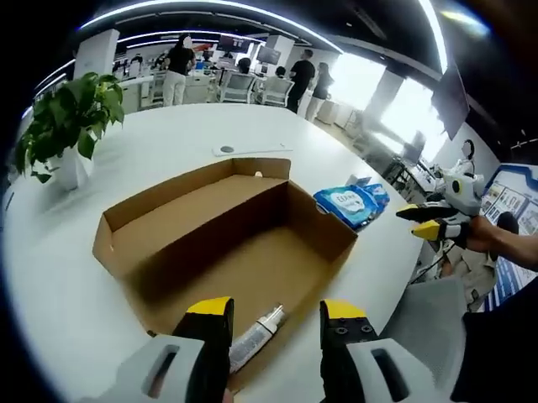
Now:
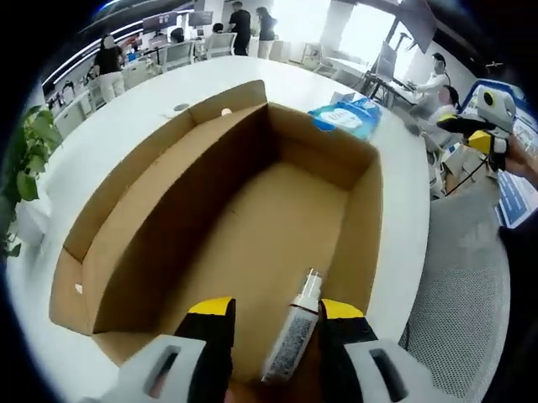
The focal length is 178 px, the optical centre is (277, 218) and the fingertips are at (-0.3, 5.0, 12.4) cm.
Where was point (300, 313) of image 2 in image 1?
[260, 328]
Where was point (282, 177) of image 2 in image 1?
[284, 238]
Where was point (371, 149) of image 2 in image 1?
[352, 236]
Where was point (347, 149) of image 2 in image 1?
[335, 231]
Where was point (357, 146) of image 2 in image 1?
[342, 231]
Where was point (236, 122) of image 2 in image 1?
[262, 191]
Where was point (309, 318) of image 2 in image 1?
[265, 334]
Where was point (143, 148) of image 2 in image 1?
[193, 175]
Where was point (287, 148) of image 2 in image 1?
[294, 217]
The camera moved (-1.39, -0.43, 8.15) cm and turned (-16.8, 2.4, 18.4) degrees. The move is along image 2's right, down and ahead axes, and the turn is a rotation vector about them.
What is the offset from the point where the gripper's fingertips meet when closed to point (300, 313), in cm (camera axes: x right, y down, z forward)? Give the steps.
In image 1: (260, 328)
Lens distortion: too large to triangulate
Depth ≈ 13.6 cm
Right of the camera ≈ 2.0 cm
Down from the camera ≈ 8.1 cm
From the fingertips = (right, down, depth) - fingertips = (2.0, 8.1, 13.6) - (-0.3, 5.0, 12.4) = (2.3, 3.1, 1.2) cm
Between the fingers? no
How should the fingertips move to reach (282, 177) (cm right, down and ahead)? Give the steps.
In image 1: (284, 238)
Lens distortion: small
Corrected for the turn = (284, 238) rotated by (16.8, -2.4, -18.4) degrees = (274, 184)
Disparity in x = 274 - 282 = -8 px, too small to triangulate
Depth ≈ 24.3 cm
Right of the camera ≈ 0.8 cm
Down from the camera ≈ -5.8 cm
From the fingertips = (right, down, depth) - fingertips = (0.8, -5.8, 24.3) - (-0.3, 5.0, 12.4) = (1.1, -10.8, 11.9) cm
Between the fingers? no
